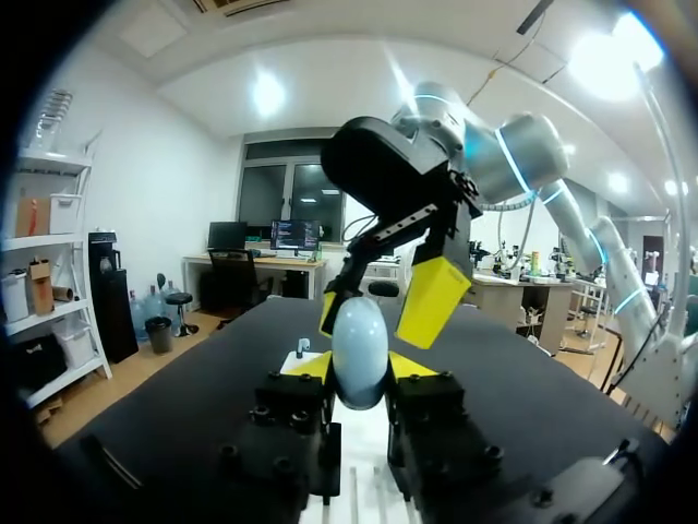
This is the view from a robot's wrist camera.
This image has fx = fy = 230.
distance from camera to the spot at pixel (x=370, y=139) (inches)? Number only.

5.5

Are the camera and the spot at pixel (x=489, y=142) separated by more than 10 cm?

Yes.

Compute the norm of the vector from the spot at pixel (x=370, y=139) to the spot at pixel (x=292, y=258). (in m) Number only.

2.331

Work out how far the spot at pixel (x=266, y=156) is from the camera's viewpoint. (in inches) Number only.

110.9

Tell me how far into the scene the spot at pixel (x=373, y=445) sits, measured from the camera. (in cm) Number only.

16.3

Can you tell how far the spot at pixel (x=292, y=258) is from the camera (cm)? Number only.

236.0

